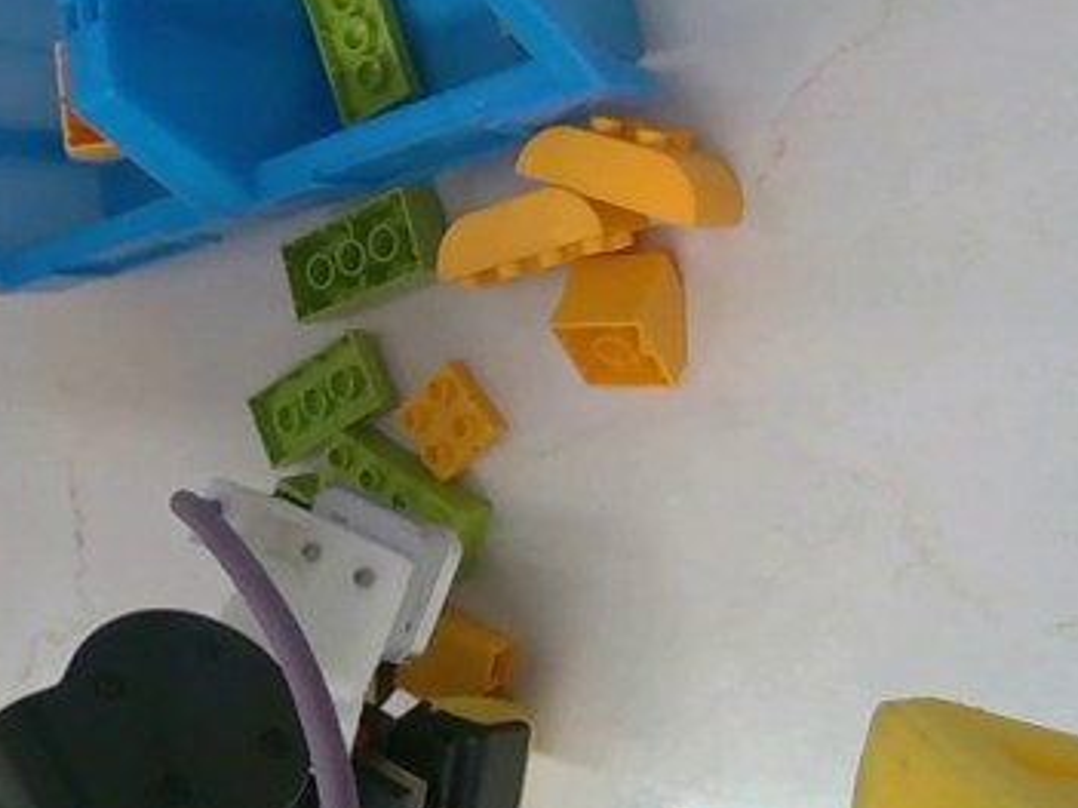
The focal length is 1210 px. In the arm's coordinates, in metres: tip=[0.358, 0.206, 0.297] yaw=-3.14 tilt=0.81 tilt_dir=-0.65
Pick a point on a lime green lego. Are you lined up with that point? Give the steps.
Lime green lego: at (360, 259)
Where the gripper would land if it went straight down: (1073, 436)
Error right in the picture ≈ -0.233 m
Error up in the picture ≈ 0.049 m
Picture right, in the arm's axes = (cos(yaw), sin(yaw)) = (cos(-3.14), sin(-3.14)) = (-1.000, -0.002)
Picture up, in the arm's axes = (-sin(yaw), cos(yaw)) = (0.002, -1.000)
Move = error right × picture right + error up × picture up = -0.233 × (-1.000, -0.002) + 0.049 × (0.002, -1.000) = (0.233, -0.049) m
New position = tip + move = (0.358, 0.206) + (0.233, -0.049) = (0.591, 0.157) m
Length of the move = √(0.233² + (-0.049)²) = 0.238 m
Lined up (within 0.02 m)? 0.238 ≥ 0.02, so no
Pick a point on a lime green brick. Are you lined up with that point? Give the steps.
Lime green brick: at (348, 4)
Where the gripper would land if it went straight down: (1073, 436)
Error right in the picture ≈ -0.237 m
Error up in the picture ≈ 0.144 m
Picture right, in the arm's axes = (cos(yaw), sin(yaw)) = (cos(-3.14), sin(-3.14)) = (-1.000, -0.002)
Picture up, in the arm's axes = (-sin(yaw), cos(yaw)) = (0.002, -1.000)
Move = error right × picture right + error up × picture up = -0.237 × (-1.000, -0.002) + 0.144 × (0.002, -1.000) = (0.237, -0.144) m
New position = tip + move = (0.358, 0.206) + (0.237, -0.144) = (0.595, 0.062) m
Length of the move = √(0.237² + (-0.144)²) = 0.277 m
Lined up (within 0.02 m)? 0.277 ≥ 0.02, so no
